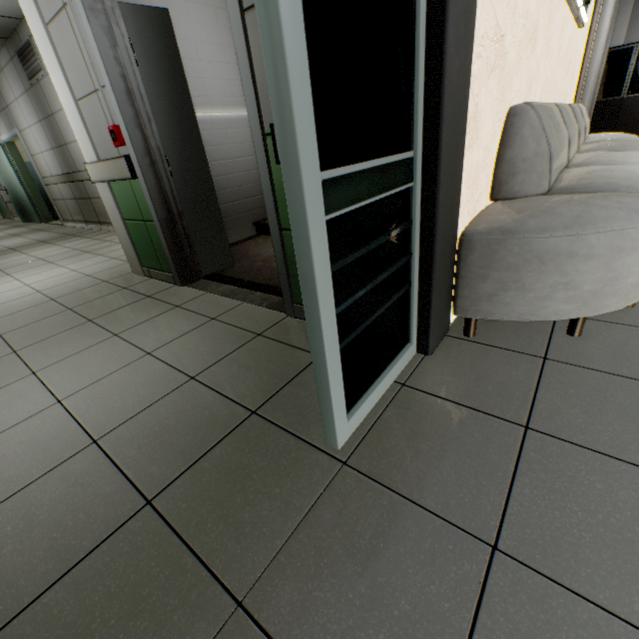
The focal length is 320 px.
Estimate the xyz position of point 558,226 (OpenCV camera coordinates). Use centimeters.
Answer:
(104, -41, 139)

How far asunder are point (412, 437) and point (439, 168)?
105 centimetres

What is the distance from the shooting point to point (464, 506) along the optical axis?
989 millimetres

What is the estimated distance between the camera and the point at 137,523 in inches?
42.0

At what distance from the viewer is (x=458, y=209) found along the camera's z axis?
5.02 ft

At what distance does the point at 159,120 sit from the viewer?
262cm

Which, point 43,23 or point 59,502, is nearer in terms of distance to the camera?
point 59,502

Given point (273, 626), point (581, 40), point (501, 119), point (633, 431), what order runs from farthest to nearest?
point (581, 40), point (501, 119), point (633, 431), point (273, 626)

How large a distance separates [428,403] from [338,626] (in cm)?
83

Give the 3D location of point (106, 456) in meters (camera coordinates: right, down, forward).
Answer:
(-0.89, 0.57, 1.34)

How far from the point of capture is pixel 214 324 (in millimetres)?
2283

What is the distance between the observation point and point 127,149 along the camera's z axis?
261 cm

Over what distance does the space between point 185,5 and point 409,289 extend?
4.04 metres

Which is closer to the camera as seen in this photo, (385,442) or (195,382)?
(385,442)

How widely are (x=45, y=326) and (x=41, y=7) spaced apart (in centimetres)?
247

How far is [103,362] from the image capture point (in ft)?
6.58

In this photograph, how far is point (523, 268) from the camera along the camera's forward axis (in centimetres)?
145

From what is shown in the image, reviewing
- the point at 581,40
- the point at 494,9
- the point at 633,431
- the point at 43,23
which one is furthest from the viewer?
the point at 581,40

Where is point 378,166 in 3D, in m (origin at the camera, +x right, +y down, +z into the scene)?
(0.20, -0.51, 1.06)

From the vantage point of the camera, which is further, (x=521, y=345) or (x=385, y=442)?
(x=521, y=345)

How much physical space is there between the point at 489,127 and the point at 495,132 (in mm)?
159

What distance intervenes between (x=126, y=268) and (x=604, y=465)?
452 centimetres

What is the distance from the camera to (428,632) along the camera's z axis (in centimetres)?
75
